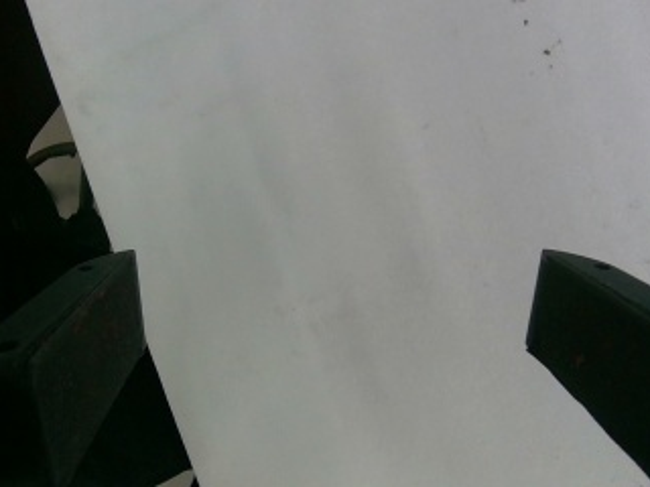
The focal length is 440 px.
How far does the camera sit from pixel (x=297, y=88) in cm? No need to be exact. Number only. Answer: 17
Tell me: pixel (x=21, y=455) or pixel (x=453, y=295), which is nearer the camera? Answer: pixel (x=21, y=455)
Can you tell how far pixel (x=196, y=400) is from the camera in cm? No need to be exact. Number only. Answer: 19
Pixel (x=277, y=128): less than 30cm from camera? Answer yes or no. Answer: yes
